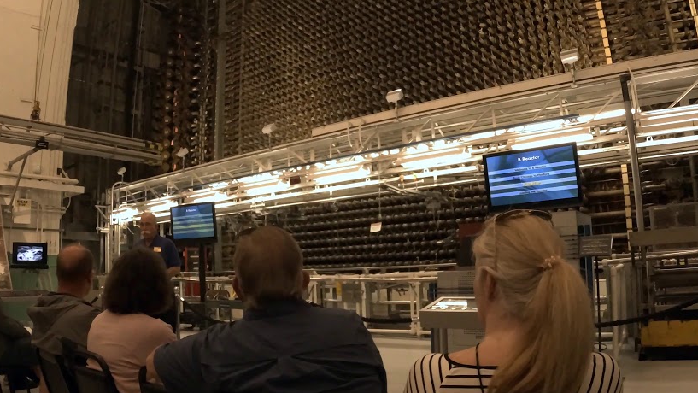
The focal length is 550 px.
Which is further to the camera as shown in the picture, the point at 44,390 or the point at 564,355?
the point at 44,390

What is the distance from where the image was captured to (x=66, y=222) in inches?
529

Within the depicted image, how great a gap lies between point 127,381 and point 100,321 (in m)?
0.31

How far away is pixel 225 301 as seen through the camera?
5.41 metres

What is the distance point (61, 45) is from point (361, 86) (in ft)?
23.3

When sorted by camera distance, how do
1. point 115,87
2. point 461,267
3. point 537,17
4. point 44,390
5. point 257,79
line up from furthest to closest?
point 115,87
point 257,79
point 537,17
point 461,267
point 44,390

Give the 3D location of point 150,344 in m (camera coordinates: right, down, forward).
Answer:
(-0.75, 0.57, 2.11)

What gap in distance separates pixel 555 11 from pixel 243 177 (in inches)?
205

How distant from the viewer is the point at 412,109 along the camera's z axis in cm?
837

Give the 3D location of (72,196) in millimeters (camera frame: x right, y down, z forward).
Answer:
(-6366, -1, 12933)

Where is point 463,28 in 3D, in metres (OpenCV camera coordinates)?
(1.84, -2.69, 8.89)

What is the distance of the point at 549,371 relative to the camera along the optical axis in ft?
3.09

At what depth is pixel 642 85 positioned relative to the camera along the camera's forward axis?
5871mm

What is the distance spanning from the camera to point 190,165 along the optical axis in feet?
44.9

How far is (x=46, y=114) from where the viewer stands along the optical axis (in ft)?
40.0

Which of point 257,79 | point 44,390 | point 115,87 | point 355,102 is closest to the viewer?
point 44,390

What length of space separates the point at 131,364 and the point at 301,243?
7.73 meters

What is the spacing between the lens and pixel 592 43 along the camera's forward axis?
7.51 meters

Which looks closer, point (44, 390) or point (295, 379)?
point (295, 379)

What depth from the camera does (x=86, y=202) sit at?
13957mm

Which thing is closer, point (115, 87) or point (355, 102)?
point (355, 102)

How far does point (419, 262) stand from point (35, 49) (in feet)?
31.7

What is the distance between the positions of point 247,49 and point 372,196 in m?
5.35
